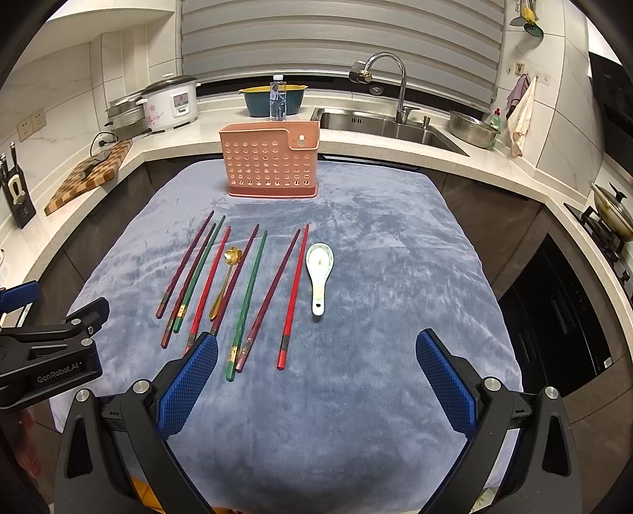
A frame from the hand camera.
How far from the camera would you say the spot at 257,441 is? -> about 0.182 m
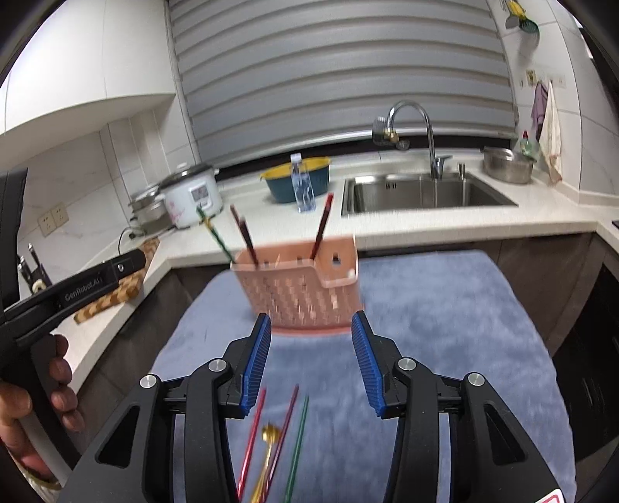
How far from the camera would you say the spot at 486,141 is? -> about 0.848 m
